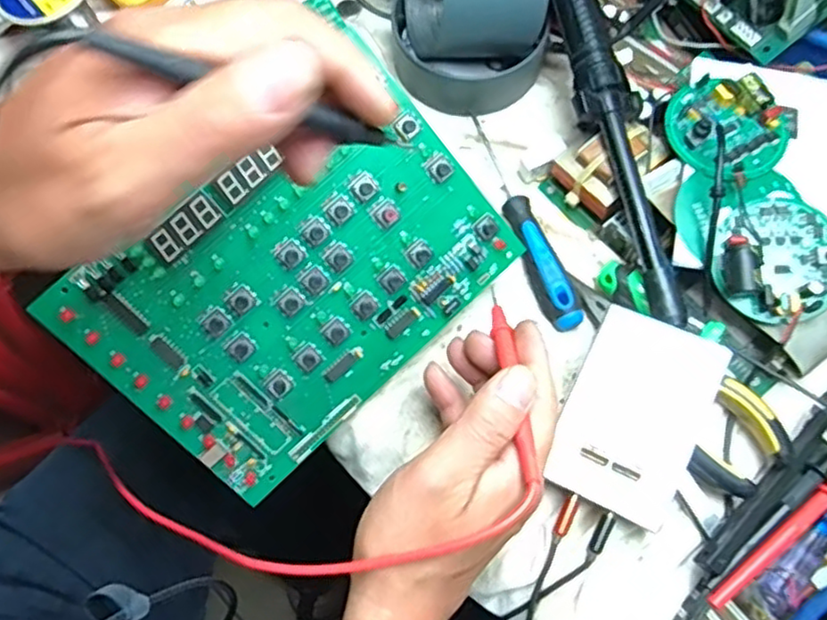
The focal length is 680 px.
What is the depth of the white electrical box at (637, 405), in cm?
36.4
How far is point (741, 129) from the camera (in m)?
0.393
